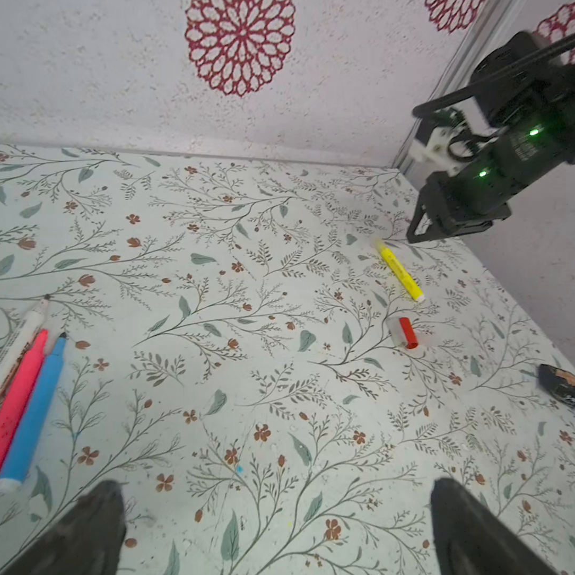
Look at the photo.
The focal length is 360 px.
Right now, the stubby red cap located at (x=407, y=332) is 408 mm from the gripper tips.
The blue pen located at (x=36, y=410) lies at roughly 278 mm from the camera.
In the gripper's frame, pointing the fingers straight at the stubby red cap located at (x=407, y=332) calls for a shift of 170 mm right and 163 mm down.
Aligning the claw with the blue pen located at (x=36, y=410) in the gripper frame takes 187 mm left and 112 mm down.
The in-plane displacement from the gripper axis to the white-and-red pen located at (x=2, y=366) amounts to 218 mm left and 87 mm down.
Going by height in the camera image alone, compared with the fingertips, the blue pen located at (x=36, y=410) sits higher.
